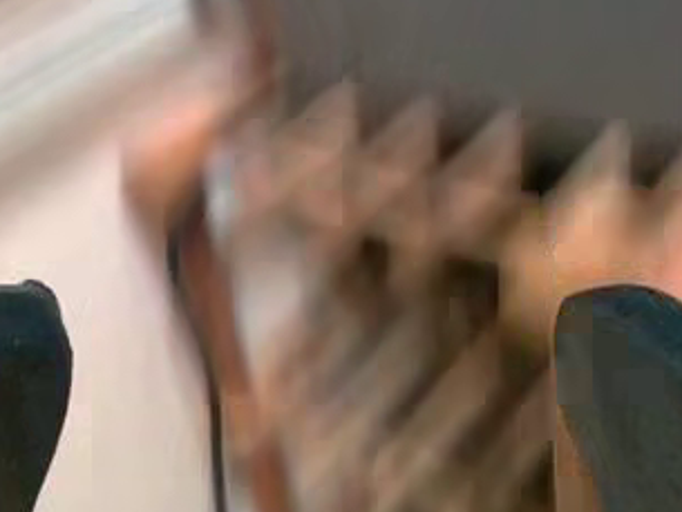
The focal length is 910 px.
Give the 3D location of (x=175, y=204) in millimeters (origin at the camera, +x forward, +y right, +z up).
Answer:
(462, -85, 26)

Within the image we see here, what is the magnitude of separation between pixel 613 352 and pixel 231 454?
1.556 feet

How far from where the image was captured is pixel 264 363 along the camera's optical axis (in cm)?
52.7

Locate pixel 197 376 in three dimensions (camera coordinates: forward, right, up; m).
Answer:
(0.524, -0.083, -0.070)

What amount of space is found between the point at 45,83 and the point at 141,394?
186 millimetres

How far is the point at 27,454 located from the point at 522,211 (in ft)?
1.090

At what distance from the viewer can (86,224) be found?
0.432 m

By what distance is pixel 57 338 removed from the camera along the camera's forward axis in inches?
3.63

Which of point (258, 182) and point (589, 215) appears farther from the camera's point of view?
point (258, 182)

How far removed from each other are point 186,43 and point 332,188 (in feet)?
0.339

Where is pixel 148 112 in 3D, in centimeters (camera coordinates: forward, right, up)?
(44.1, -9.5, 7.0)

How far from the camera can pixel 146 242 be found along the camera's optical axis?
0.465m

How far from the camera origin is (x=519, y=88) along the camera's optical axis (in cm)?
36.5

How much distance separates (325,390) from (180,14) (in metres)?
0.256

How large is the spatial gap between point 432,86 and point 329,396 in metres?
0.255

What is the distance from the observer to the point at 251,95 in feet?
1.557

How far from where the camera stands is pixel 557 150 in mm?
370

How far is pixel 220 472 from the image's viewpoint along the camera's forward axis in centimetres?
56.6

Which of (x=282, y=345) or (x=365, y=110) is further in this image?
(x=282, y=345)

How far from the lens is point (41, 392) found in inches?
3.46

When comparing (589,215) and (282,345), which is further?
(282,345)
